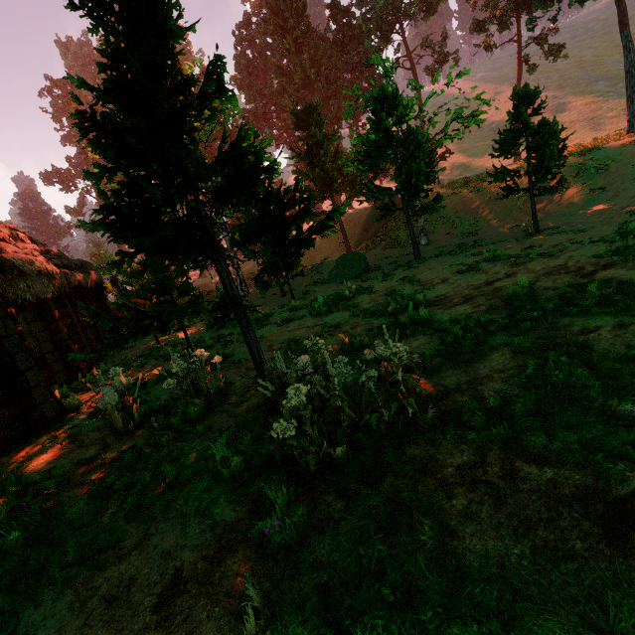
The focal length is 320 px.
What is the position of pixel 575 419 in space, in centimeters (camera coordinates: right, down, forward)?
(249, 98, 305)

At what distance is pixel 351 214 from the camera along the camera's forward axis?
37751 mm

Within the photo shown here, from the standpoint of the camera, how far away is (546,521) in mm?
2251

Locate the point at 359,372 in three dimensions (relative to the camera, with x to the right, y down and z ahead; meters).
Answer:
(0.71, 0.92, 5.37)

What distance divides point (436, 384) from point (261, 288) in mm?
2832

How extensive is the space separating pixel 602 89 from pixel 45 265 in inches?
2615

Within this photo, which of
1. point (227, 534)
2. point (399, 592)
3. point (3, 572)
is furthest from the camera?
point (3, 572)

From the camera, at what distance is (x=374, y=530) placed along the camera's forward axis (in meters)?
2.49

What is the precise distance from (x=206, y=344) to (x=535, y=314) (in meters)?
9.61

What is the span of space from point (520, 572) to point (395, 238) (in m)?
25.8

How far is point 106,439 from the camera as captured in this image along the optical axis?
229 inches

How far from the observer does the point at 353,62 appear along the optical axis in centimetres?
4036

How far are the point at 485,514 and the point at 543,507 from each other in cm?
41

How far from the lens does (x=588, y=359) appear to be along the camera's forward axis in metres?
3.92

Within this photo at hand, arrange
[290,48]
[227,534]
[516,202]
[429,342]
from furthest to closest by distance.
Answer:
[290,48] → [516,202] → [429,342] → [227,534]

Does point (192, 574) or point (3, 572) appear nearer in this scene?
point (192, 574)

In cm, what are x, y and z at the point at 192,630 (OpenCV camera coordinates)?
(-88, 221, 224)

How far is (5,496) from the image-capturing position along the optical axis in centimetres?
443

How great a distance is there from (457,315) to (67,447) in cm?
805

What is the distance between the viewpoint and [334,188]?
26506 millimetres

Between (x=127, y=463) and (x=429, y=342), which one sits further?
(x=429, y=342)

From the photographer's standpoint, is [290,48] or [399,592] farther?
[290,48]

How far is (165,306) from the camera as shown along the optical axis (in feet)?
15.1
